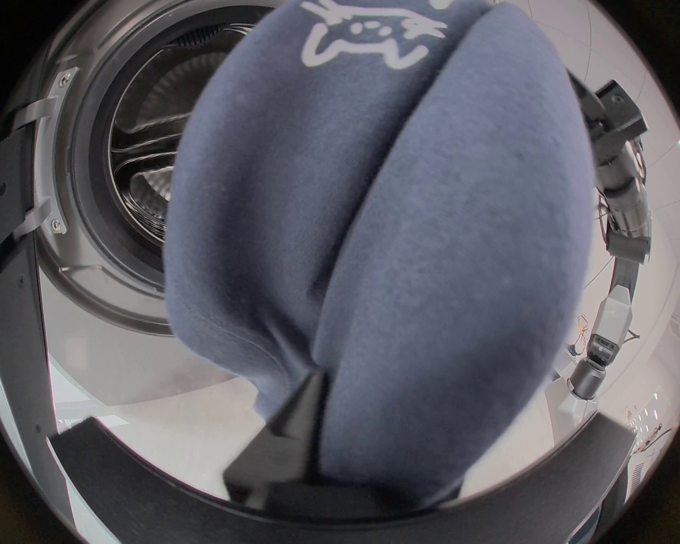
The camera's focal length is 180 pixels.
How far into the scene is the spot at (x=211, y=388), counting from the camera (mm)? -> 328
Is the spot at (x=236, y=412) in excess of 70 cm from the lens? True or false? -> False.
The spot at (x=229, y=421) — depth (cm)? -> 29.3
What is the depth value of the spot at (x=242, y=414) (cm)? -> 32.0
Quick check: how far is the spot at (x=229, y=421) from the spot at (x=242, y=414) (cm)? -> 3.4
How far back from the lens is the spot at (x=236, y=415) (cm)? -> 31.2
